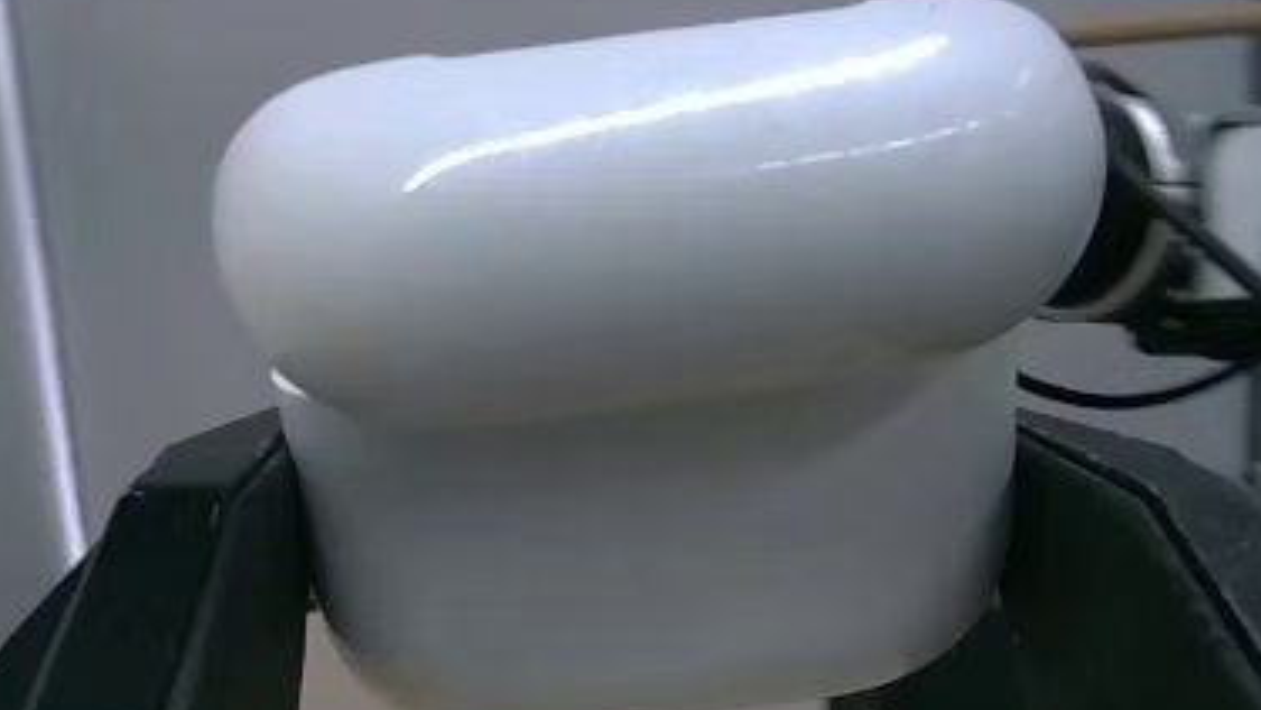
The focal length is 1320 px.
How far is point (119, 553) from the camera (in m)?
0.08
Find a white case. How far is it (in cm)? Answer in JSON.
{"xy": [657, 385], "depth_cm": 7.9}
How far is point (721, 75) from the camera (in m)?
0.08
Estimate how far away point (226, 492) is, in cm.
8.3
